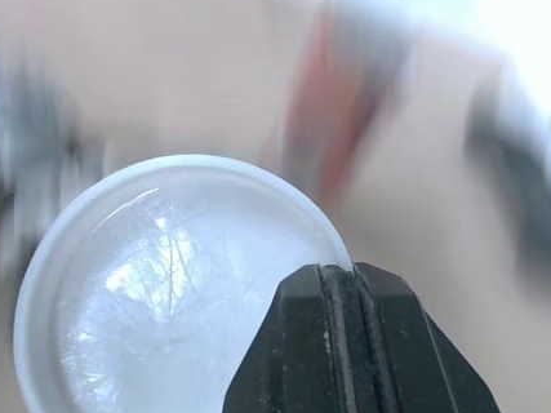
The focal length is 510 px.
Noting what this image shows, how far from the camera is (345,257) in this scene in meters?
0.098

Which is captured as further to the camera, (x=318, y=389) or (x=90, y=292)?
(x=90, y=292)

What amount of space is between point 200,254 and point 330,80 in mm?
242

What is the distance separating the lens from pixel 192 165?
10.7 centimetres

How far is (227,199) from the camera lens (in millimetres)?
108

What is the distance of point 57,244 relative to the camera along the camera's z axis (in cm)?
10.3

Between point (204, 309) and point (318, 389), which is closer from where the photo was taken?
point (318, 389)

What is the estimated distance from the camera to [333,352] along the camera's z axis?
65 mm

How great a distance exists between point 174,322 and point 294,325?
0.045 metres

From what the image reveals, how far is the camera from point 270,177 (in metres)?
0.106

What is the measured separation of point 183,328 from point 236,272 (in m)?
0.016

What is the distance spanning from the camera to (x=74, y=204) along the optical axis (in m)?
0.105

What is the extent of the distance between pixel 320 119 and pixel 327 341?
0.287 metres

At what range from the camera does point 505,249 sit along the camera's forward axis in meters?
0.512

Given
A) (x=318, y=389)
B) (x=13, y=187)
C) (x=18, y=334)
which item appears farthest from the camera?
(x=13, y=187)

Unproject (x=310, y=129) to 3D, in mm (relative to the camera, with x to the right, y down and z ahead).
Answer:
(25, -53, 352)

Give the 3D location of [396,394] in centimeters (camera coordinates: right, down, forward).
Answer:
(1.5, 2.3, 5.9)
